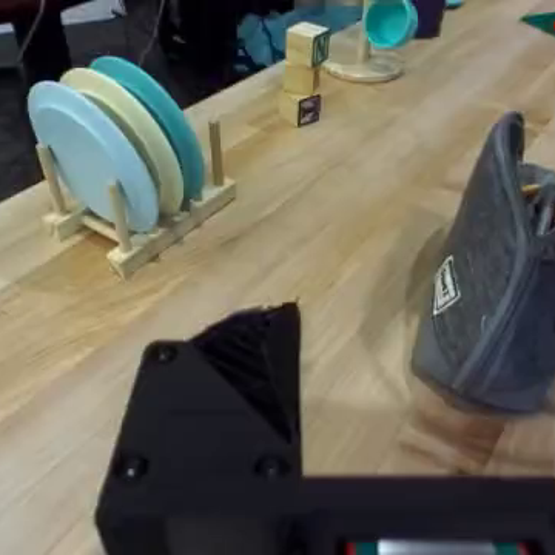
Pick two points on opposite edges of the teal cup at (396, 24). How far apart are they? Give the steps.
Actual size ≈ 6.1 cm
Edge pixels: (364, 24), (417, 24)
Size in pixels = 417 − 364 = 53 px
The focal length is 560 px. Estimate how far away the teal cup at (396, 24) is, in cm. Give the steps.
Distance from the camera = focal length × actual size ÷ size in pixels = 560 × 6.1 ÷ 53 = 64.5 cm
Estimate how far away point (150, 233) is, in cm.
40.5
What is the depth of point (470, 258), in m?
0.325
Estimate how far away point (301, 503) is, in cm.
9.2
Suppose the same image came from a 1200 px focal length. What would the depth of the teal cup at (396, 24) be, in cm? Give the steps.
Distance from the camera = focal length × actual size ÷ size in pixels = 1200 × 6.1 ÷ 53 = 138.1 cm
